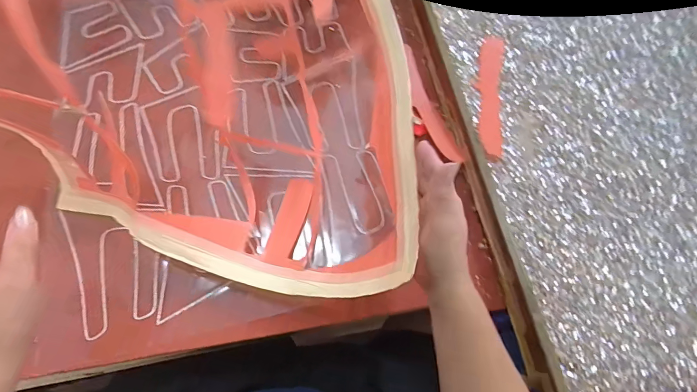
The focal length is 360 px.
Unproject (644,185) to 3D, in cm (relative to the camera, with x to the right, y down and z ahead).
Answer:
(39.6, -1.4, 48.4)

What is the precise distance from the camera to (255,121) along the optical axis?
1.652 feet

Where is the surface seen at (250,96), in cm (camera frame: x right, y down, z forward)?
(-14.1, -14.3, 51.9)

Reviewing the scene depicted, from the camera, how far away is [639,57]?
0.589 meters

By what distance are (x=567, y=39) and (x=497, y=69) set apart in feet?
0.482

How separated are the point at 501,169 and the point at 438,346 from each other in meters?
0.256

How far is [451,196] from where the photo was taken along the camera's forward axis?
0.968ft

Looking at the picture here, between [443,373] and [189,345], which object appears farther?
[189,345]

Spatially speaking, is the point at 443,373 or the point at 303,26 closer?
the point at 443,373

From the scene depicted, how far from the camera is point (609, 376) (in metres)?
0.374

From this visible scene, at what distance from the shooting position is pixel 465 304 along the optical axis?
0.318m

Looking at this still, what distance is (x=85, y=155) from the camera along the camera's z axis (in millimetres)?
467

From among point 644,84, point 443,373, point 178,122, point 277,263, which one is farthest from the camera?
point 644,84

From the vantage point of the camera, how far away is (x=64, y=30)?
0.544 meters

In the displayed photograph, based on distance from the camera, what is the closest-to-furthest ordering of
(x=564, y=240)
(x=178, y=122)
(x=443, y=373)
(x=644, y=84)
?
(x=443, y=373) → (x=564, y=240) → (x=178, y=122) → (x=644, y=84)

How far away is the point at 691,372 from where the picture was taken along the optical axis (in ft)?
1.234

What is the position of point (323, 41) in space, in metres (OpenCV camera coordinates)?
(-0.040, -0.243, 0.566)

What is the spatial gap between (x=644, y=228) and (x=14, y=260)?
2.158 ft

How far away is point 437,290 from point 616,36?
0.577m

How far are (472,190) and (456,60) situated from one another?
20.2 centimetres

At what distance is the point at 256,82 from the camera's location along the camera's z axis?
1.735 ft

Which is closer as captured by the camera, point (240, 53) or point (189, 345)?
point (189, 345)

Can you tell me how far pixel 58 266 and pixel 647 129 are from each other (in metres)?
0.797
